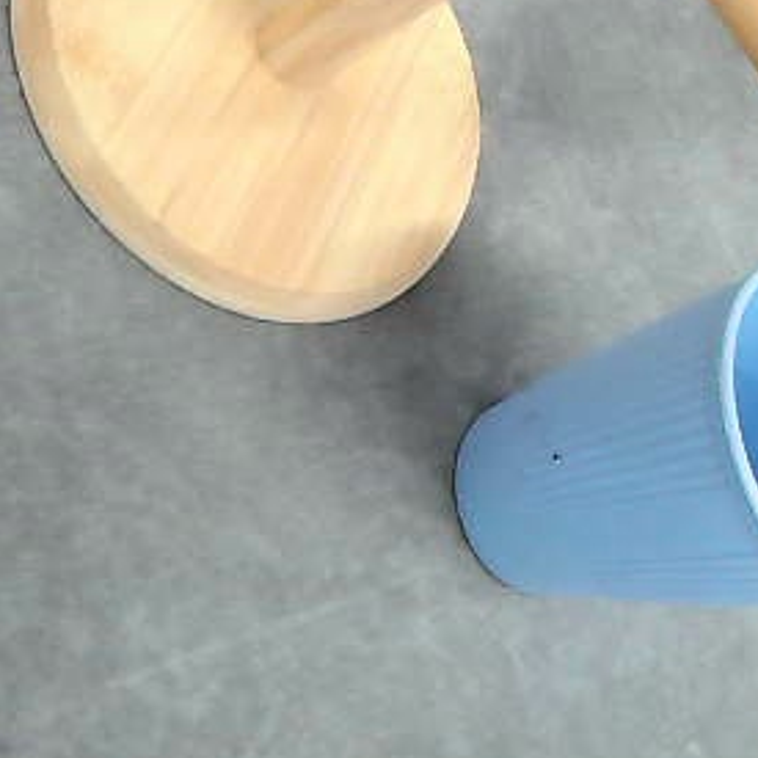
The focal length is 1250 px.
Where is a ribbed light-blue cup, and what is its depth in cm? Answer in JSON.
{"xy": [638, 475], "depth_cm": 28.8}
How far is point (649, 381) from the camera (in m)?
0.294
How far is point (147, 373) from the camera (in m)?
0.315
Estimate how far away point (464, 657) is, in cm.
34.4
